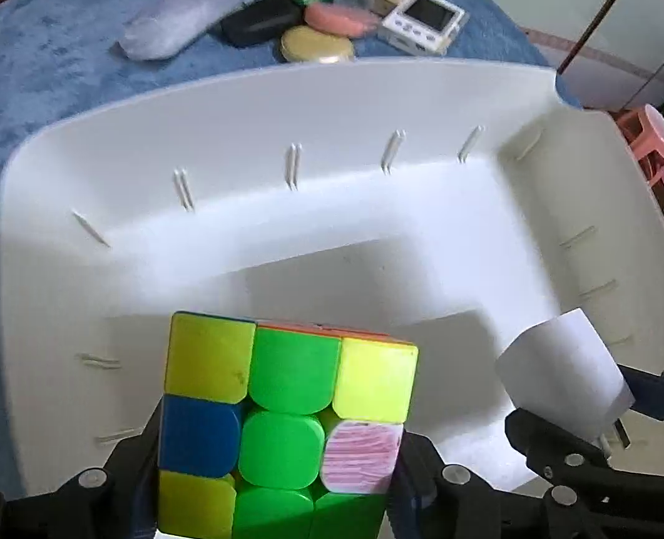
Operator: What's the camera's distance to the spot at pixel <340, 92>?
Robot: 6.1 in
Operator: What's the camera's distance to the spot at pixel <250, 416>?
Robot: 2.9 in
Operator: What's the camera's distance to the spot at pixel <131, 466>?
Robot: 2.8 in
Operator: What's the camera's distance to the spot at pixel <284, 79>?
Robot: 5.4 in
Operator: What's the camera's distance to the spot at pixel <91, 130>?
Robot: 4.8 in
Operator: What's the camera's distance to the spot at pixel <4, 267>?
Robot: 3.6 in
